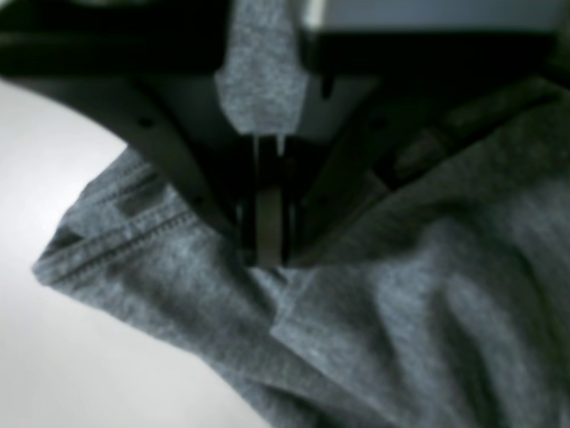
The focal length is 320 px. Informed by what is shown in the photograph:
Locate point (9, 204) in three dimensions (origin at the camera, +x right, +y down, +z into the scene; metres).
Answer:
(-0.171, -0.006, 0.189)

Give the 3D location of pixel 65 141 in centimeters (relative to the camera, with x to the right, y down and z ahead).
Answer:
(-13.2, -4.4, 18.5)

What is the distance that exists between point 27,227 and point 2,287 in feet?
0.14

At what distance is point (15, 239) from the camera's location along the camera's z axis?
0.617ft

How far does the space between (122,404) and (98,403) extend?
0.052 feet

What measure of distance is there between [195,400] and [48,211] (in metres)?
0.14

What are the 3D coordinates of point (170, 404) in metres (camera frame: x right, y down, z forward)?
(-0.062, 0.102, 0.169)

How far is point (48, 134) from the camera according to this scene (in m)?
0.19

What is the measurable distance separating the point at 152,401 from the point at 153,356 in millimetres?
23

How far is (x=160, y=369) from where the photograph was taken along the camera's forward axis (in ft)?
0.56

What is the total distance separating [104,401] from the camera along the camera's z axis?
0.578 feet

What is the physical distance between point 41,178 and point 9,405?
0.14m

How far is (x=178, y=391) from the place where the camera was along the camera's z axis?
0.17m

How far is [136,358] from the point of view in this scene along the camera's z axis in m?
0.17

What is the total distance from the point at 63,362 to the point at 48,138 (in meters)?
0.13

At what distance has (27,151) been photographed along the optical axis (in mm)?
189

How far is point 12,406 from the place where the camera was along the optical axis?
0.609 feet

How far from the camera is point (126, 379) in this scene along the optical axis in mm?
174
